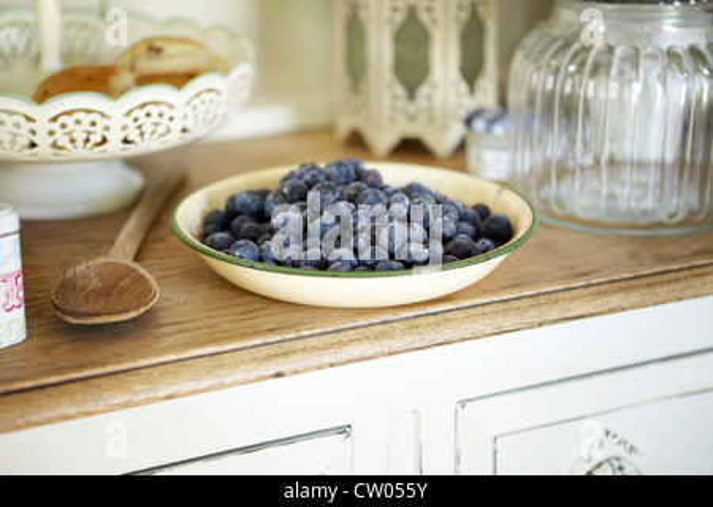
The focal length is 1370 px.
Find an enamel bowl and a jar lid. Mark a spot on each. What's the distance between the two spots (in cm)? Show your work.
Enamel bowl: pixel (358, 282), depth ≈ 76.4 cm
Jar lid: pixel (488, 121), depth ≈ 100.6 cm
Offset in the image plane ≈ 14.8 cm
Depth offset = 100.6 - 76.4 = 24.2 cm
Total distance = sqrt(offset in the image plane^2 + depth offset^2) = sqrt(14.8^2 + 24.2^2) = 28.4 cm
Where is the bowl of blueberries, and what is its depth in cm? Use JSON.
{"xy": [355, 232], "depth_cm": 79.0}
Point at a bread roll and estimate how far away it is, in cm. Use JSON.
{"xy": [170, 60], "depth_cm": 97.9}
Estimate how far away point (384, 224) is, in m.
0.784
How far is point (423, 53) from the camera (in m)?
1.073
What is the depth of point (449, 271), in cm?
76.7
